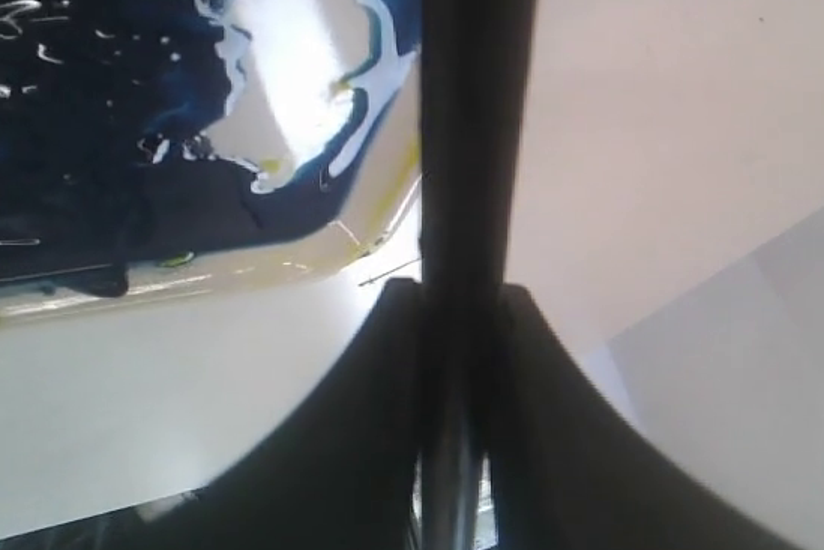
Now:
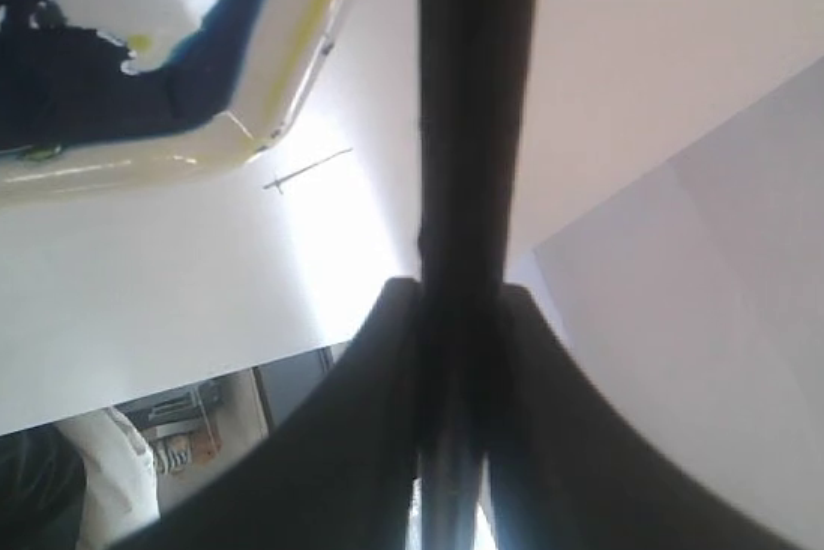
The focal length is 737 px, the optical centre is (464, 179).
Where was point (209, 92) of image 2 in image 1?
[324, 205]
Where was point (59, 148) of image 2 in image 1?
[191, 255]
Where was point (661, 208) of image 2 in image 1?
[744, 305]
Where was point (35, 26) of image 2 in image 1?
[188, 156]
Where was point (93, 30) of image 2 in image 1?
[232, 157]
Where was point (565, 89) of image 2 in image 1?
[648, 193]
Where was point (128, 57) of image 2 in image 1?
[257, 179]
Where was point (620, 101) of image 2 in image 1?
[703, 203]
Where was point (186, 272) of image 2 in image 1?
[281, 365]
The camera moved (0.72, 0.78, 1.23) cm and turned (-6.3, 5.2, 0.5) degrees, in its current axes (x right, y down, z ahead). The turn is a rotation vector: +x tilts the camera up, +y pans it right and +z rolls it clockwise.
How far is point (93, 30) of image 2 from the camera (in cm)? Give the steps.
In image 1: (232, 157)
Lens distortion: small
Without the rotation = (232, 157) rotated by (6.3, -5.2, -0.5) degrees = (153, 76)
Disparity in x = 153 − 93 = 60 px
Pixels from centre = 153 − 464 = -311 px
Depth = (focal length × move right − pixels from centre × move ahead) ÷ disparity = (737 × 0.72 − (-311) × 1.23) ÷ 60 = (530.64 − (-382.53)) ÷ 60 = 913.17 ÷ 60 = 15.2 cm
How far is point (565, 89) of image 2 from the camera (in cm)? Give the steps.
In image 1: (648, 193)
Lens distortion: small
Without the rotation = (648, 193) rotated by (6.3, -5.2, -0.5) degrees = (579, 111)
Disparity in y = 111 − 89 = 22 px
Pixels from centre = 111 − 179 = -68 px
Depth = (focal length × move down − pixels from centre × move ahead) ÷ disparity = (737 × 0.78 − (-68) × 1.23) ÷ 22 = (574.86 − (-83.64)) ÷ 22 = 658.5 ÷ 22 = 29.9 cm
